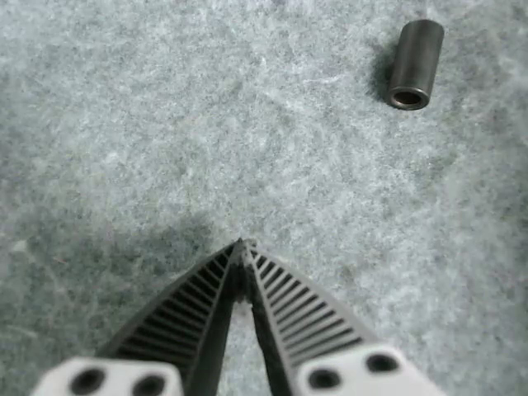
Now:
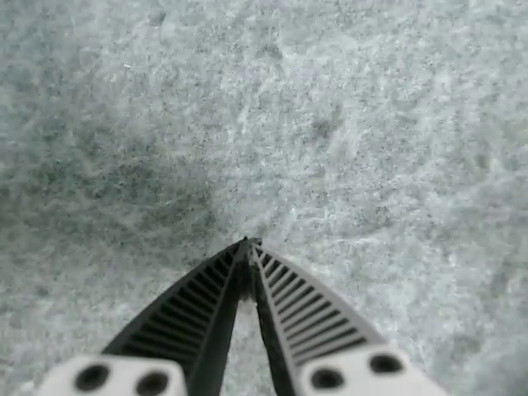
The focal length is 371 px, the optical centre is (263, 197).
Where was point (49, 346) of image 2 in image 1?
[43, 210]
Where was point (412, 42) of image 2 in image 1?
out of view
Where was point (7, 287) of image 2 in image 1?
[5, 160]
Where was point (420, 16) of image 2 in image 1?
out of view
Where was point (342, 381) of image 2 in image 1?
on the gripper
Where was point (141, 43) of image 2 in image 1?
out of view
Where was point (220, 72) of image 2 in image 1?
out of view
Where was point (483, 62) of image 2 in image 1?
out of view
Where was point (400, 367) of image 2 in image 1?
on the gripper
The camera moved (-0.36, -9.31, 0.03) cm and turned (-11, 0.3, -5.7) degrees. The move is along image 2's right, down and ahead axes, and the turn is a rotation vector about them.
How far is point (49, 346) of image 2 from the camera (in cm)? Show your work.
Same point in image 1: (43, 210)
Lens distortion: small
Corrected for the turn = (43, 210) rotated by (11, -0.3, 5.7) degrees = (40, 116)
Disparity in y = 116 - 346 = -230 px
Pixels from centre = 116 - 197 = -81 px
Depth = (focal length * move down - pixels from centre * move ahead) / disparity = (371 * (-9.31) - (-81) * 0.03) / (-230) = (-3454.01 - (-2.43)) / (-230) = -3451.58 / (-230) = 15.0 cm
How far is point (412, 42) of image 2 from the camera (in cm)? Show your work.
Same point in image 1: out of view, so can't triangulate
Depth ≈ 15.3 cm
